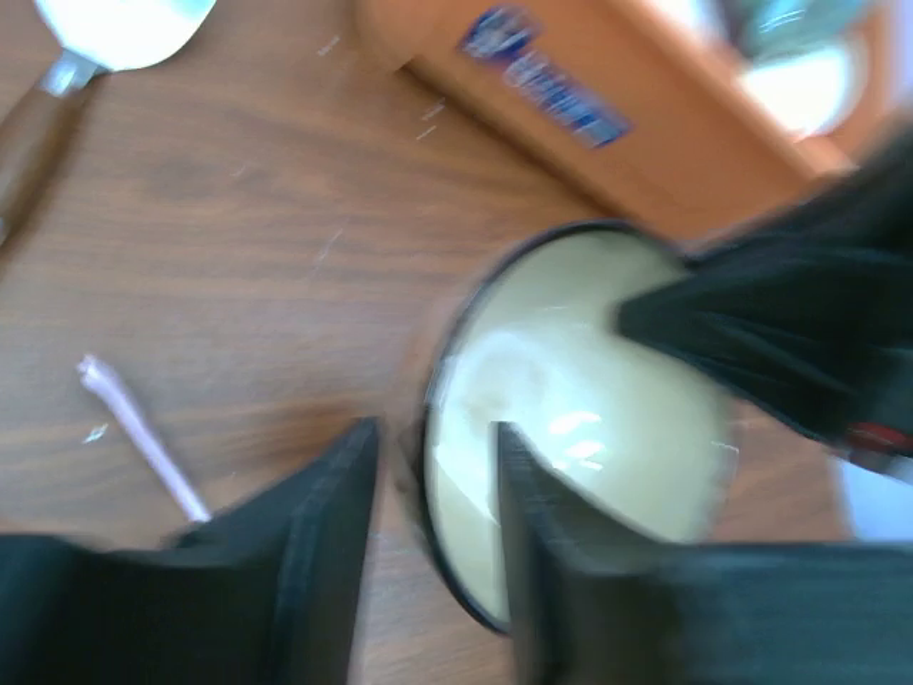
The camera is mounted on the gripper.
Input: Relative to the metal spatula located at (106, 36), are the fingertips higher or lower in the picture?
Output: Lower.
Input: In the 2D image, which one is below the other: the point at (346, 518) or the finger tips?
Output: The point at (346, 518).
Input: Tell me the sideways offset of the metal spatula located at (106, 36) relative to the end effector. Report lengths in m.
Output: 0.189m left.
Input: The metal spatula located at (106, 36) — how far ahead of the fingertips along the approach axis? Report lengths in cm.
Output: 25.2cm.
